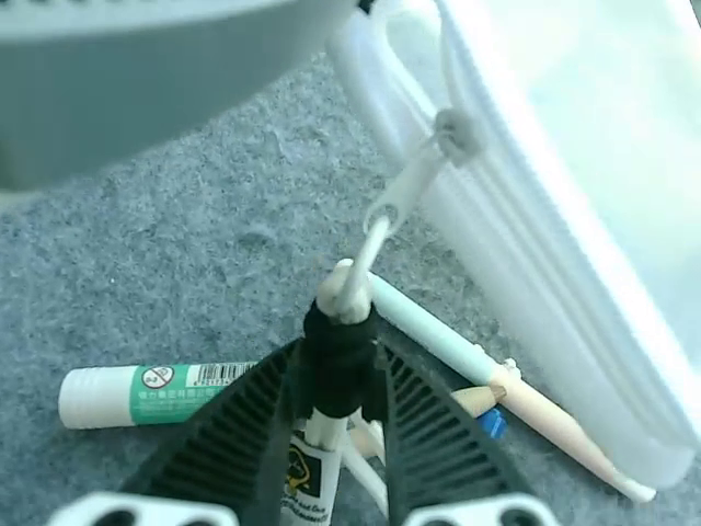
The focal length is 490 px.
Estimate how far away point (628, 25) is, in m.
0.26
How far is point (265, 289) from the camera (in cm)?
19.2
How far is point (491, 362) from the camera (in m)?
0.18
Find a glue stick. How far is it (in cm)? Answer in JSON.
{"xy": [133, 395], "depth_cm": 15.8}
